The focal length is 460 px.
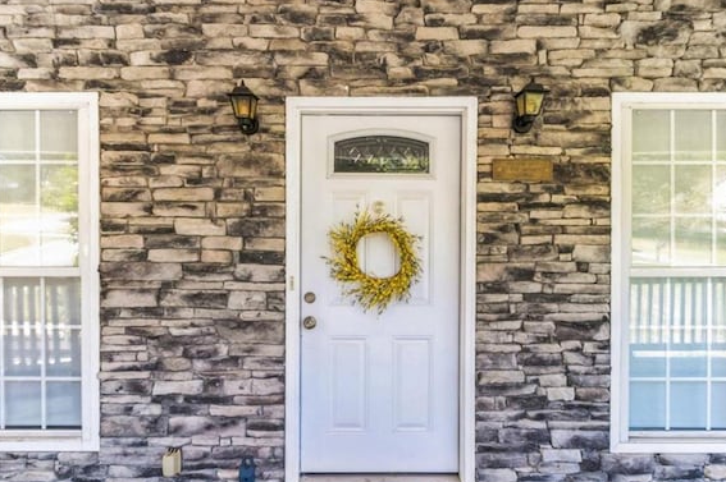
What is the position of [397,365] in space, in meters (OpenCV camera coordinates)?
(0.20, 0.72, 2.65)

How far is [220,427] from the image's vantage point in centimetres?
258

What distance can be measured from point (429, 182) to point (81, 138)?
76.9 inches

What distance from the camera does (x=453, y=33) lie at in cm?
252

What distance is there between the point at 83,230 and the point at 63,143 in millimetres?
512

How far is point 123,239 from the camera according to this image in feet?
8.48

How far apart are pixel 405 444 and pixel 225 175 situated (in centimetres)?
184

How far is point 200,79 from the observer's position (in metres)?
2.56

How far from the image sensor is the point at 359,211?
263 cm

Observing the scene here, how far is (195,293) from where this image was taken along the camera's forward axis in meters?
2.59

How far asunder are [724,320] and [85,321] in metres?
3.62

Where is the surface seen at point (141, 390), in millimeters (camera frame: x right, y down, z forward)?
(-1226, 831, 2586)

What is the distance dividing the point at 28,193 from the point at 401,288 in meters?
2.18

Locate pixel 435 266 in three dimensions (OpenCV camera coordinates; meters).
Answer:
(0.42, 0.15, 2.63)

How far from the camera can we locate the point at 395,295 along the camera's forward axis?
2.61 metres

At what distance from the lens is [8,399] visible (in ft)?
8.82

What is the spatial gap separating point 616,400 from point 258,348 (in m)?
2.02

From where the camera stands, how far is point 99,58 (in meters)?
2.57
